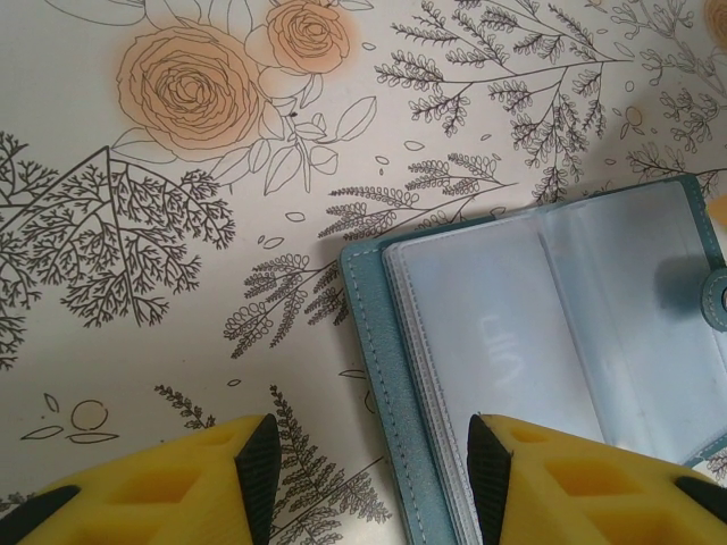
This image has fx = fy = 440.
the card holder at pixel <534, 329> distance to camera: 13.7 centimeters.
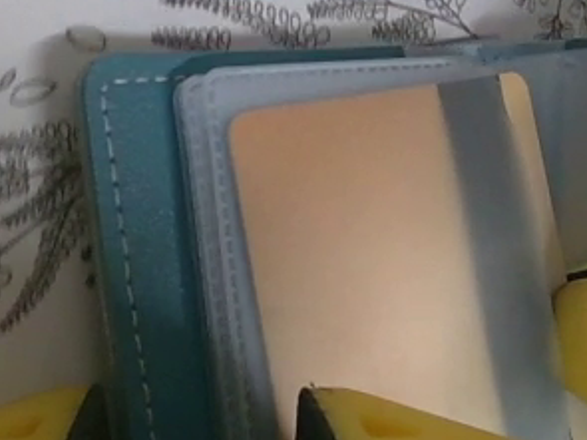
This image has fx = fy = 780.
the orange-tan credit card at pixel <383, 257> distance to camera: 11.0 centimeters.
